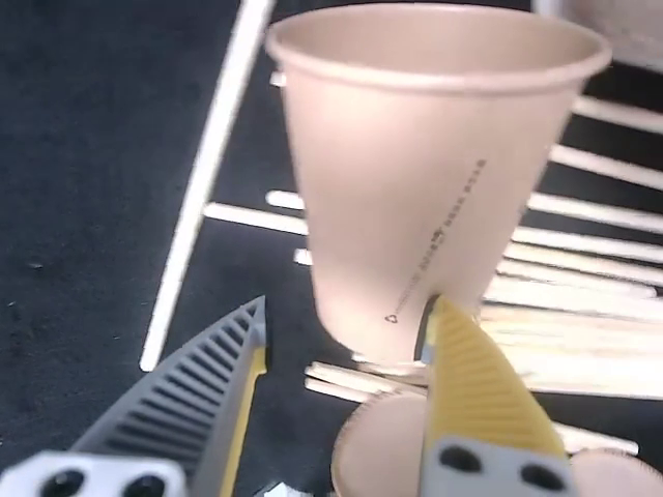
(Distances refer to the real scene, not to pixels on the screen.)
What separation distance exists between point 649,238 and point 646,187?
0.022m

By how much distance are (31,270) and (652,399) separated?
279mm

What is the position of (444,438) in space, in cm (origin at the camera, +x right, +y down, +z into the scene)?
(2.1, 3.3, 8.0)

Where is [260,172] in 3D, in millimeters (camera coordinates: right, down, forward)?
(-21, -25, 165)

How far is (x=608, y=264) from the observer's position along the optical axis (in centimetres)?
18.4

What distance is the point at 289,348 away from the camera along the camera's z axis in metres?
0.204

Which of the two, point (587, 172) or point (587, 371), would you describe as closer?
point (587, 172)

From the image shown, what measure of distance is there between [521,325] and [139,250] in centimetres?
15.8

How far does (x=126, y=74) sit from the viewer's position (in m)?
0.149

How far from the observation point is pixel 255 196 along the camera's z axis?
169 mm

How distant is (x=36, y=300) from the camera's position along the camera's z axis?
0.625ft

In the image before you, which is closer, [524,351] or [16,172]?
[16,172]

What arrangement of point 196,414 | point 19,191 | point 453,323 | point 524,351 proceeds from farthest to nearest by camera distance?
1. point 524,351
2. point 19,191
3. point 453,323
4. point 196,414

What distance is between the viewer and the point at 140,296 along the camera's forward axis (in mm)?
190

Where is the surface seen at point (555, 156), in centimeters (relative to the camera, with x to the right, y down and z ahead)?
(8.0, -2.9, 16.1)

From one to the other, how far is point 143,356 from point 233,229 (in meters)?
0.076

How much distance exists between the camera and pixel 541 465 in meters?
0.075

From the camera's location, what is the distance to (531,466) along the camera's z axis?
0.075 meters

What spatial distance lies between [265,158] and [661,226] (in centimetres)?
14.8

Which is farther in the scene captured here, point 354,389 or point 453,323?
point 354,389

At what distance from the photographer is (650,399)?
0.223 meters

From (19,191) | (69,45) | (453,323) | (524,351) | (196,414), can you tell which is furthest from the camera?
(524,351)

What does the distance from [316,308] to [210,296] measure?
4.3 cm
